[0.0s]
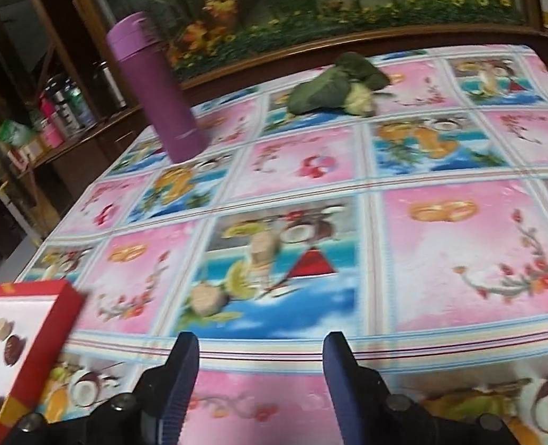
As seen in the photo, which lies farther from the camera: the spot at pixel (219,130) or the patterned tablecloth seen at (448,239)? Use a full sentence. In terms of distance to the camera, between the spot at pixel (219,130) and the patterned tablecloth seen at (448,239) the larger belongs to the spot at pixel (219,130).
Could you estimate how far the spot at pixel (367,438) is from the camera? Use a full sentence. The spot at pixel (367,438) appears at a camera distance of 0.06 metres.
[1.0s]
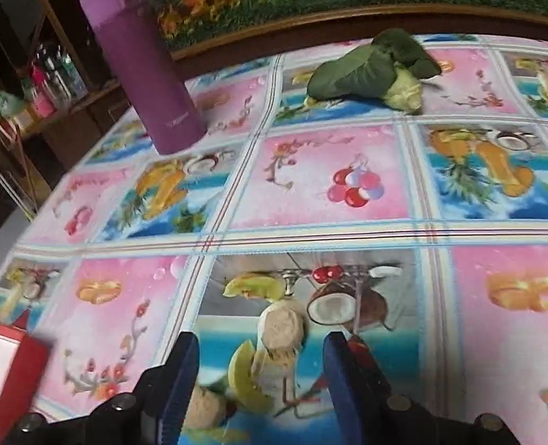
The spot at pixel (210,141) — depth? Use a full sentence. Seen from the camera, the spot at pixel (210,141) lies at a depth of 0.35 metres.
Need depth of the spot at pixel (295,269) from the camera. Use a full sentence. The spot at pixel (295,269) appears at a camera distance of 0.19 metres.
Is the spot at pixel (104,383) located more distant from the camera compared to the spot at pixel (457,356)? yes
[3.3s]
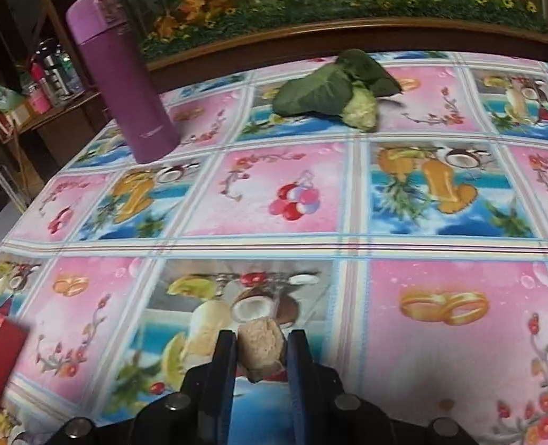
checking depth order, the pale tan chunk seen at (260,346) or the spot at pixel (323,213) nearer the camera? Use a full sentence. Checking the pale tan chunk seen at (260,346) against the spot at pixel (323,213), the one with less depth is the pale tan chunk seen at (260,346).
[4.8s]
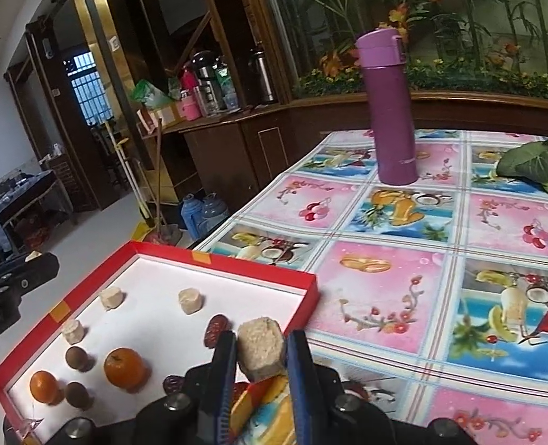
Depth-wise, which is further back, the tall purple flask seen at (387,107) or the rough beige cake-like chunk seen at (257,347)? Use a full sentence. Ranking the tall purple flask seen at (387,107) and the rough beige cake-like chunk seen at (257,347) by depth, the farther comes out as the tall purple flask.
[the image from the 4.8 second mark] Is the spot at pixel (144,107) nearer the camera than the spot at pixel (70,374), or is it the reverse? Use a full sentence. Between the spot at pixel (144,107) and the spot at pixel (70,374), the lens is nearest to the spot at pixel (70,374).
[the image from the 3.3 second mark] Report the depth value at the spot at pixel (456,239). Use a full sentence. The camera is separated from the spot at pixel (456,239) by 0.19 metres.
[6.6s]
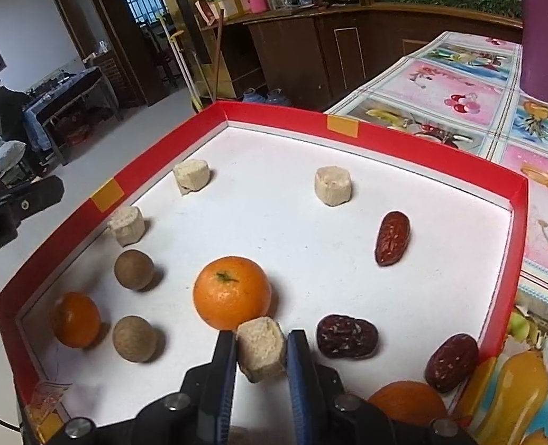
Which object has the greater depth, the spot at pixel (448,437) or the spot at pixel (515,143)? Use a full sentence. Checking the spot at pixel (448,437) against the spot at pixel (515,143), the farther from the camera turns out to be the spot at pixel (515,143).
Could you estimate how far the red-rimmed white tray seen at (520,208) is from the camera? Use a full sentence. The z-distance from the camera to the red-rimmed white tray seen at (520,208) is 0.15 metres.
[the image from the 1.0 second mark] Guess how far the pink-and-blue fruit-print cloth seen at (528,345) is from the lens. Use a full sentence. The distance between the lens and the pink-and-blue fruit-print cloth seen at (528,345) is 0.11 metres.
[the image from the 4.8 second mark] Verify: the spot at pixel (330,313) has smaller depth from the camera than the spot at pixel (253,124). yes
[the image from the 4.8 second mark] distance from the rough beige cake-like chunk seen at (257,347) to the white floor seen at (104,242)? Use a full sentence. The estimated distance from the white floor seen at (104,242) to the rough beige cake-like chunk seen at (257,347) is 2.86 metres.
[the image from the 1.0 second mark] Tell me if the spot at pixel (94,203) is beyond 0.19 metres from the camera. yes
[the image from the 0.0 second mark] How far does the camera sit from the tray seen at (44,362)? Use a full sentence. The camera depth at the tray seen at (44,362) is 0.20 metres.
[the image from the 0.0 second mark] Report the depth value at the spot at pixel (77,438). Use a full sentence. In camera coordinates, the spot at pixel (77,438) has a depth of 0.06 metres.
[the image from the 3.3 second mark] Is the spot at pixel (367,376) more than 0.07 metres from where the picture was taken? yes
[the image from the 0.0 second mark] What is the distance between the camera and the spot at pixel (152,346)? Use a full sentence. The picture puts the spot at pixel (152,346) at a depth of 0.20 metres.
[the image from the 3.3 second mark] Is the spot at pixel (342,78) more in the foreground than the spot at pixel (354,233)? no
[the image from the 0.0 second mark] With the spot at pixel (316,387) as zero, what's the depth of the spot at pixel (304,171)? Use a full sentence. The extra depth of the spot at pixel (304,171) over the spot at pixel (316,387) is 0.17 metres.
